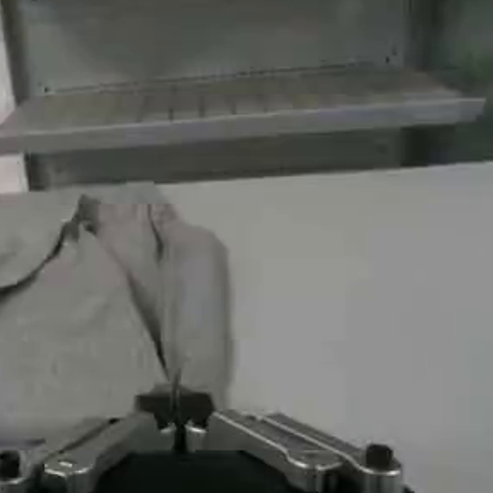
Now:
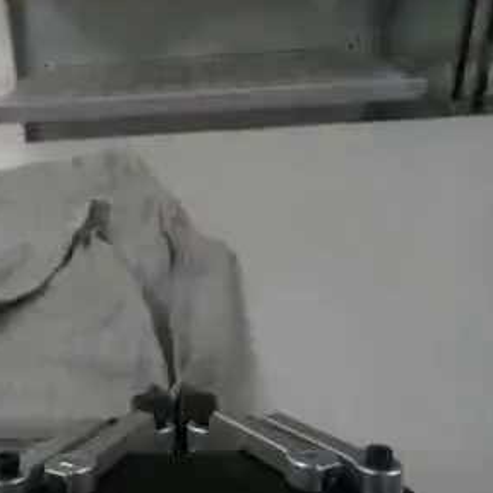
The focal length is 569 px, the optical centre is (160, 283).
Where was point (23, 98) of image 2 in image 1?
[16, 127]
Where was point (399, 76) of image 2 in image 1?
[453, 95]
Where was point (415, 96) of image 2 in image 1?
[473, 119]
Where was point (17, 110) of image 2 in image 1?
[10, 141]
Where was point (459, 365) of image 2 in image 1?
out of view
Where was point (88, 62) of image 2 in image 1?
[93, 84]
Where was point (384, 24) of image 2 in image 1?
[426, 37]
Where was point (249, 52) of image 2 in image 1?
[272, 70]
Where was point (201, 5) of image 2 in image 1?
[218, 20]
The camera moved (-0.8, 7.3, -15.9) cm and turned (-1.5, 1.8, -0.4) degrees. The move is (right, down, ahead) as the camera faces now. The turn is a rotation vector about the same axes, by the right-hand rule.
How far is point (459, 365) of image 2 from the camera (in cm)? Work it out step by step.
Same point in image 1: out of view, so can't triangulate
Depth by eye ≈ 26.9 cm
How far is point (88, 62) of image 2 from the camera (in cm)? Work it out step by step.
Same point in image 1: (93, 84)
Lens distortion: small
Without the rotation = (93, 84) rotated by (1.5, -1.8, 0.4) degrees = (76, 66)
Shift in x = 76 - 88 = -12 px
Pixels from centre = 76 - 160 = -84 px
Depth = (focal length * move right - pixels from centre * move ahead) / shift = (569 * (-0.8) - (-84) * (-15.9)) / (-12) = (-455.2 - 1335.6) / (-12) = -1790.8 / (-12) = 149.2 cm
